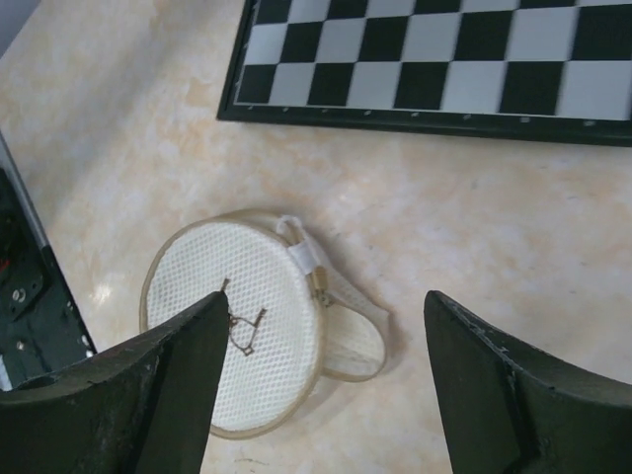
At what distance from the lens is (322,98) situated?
0.328 meters

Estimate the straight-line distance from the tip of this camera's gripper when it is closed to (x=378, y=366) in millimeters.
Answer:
148

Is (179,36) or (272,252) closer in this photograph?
(272,252)

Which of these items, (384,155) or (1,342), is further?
(1,342)

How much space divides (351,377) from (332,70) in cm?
22.7

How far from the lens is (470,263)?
0.919 feet

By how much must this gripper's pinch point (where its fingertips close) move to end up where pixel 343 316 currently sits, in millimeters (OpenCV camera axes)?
(14, 31, 133)

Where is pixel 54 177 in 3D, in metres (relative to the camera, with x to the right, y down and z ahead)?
(-0.301, -0.069, 0.505)

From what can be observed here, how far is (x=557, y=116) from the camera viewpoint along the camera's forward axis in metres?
0.250

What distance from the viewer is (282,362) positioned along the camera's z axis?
0.296m

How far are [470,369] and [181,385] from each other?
0.222ft

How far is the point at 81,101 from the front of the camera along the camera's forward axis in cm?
50.5

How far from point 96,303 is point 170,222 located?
0.396 ft

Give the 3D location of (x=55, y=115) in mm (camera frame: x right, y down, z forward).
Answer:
(-310, -146, 523)

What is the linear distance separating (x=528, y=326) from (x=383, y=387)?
0.105 metres

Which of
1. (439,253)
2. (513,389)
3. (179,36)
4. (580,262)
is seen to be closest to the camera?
(513,389)

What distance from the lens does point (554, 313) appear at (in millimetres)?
253

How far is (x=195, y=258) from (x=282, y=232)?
82 mm

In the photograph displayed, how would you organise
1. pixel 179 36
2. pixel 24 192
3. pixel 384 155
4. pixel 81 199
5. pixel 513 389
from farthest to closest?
pixel 24 192 > pixel 81 199 > pixel 179 36 > pixel 384 155 > pixel 513 389

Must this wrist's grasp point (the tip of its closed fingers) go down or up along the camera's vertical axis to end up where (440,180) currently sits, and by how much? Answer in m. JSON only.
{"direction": "up", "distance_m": 0.062}

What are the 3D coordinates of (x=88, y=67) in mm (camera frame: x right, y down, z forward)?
(-264, -197, 508)

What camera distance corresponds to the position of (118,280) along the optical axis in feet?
1.414

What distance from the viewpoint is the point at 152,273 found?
0.358 m

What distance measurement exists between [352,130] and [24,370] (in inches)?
16.76

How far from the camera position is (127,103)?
1.531 ft

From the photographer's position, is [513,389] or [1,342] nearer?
[513,389]

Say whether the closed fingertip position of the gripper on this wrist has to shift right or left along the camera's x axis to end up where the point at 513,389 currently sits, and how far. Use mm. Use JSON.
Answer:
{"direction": "right", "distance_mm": 32}
